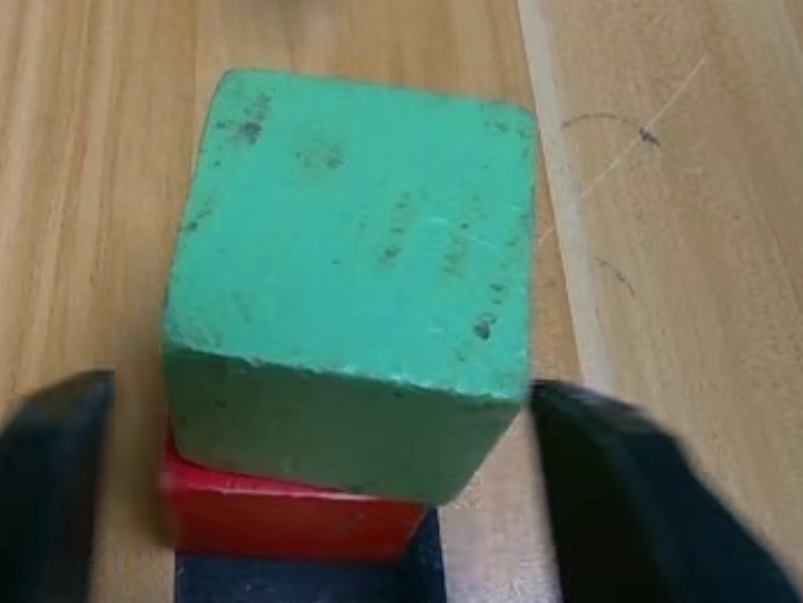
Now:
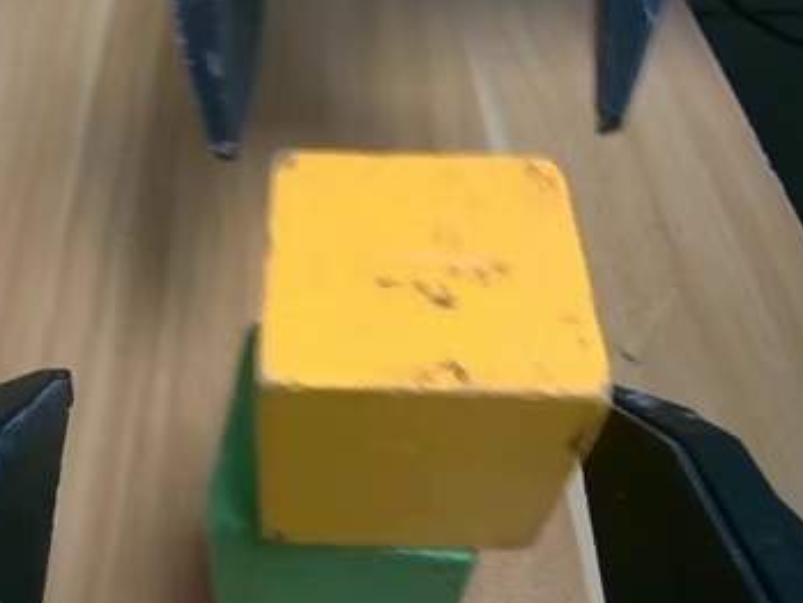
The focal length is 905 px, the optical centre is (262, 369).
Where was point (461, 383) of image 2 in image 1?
moved
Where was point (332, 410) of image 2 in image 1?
moved
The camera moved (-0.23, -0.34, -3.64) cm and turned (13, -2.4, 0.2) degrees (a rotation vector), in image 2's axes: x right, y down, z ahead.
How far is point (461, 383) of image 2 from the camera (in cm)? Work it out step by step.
In image 1: it moved, so can't triangulate
Estimated depth ≈ 9.9 cm
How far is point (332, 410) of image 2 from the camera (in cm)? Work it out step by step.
In image 1: it moved, so can't triangulate
Estimated depth ≈ 10.5 cm
